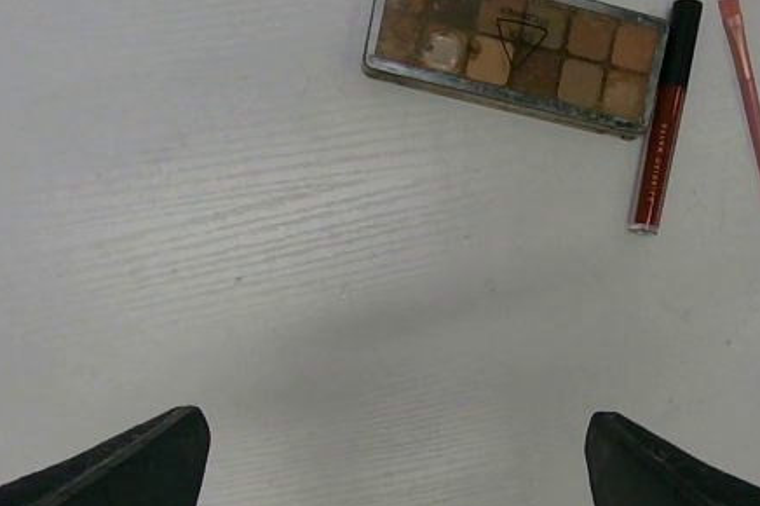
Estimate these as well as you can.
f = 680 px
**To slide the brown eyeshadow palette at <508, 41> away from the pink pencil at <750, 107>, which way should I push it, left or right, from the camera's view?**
left

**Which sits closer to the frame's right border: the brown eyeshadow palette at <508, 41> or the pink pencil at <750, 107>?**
the pink pencil

